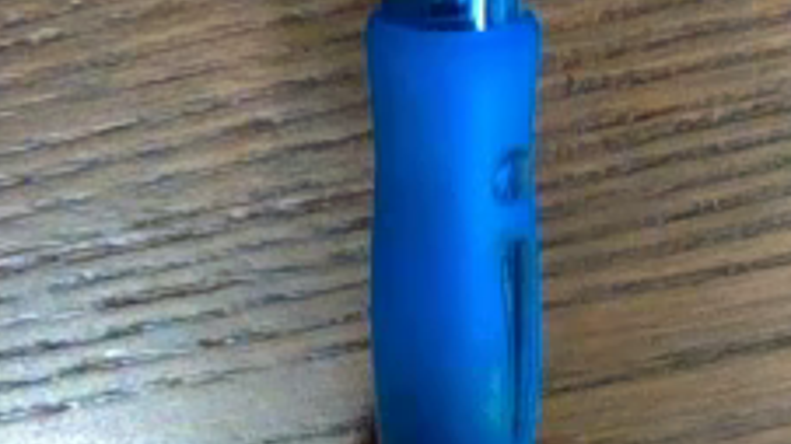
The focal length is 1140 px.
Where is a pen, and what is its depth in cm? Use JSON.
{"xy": [453, 36], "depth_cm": 6.9}
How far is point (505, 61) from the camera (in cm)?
7.1
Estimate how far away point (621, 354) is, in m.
0.089
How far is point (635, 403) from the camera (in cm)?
9.1
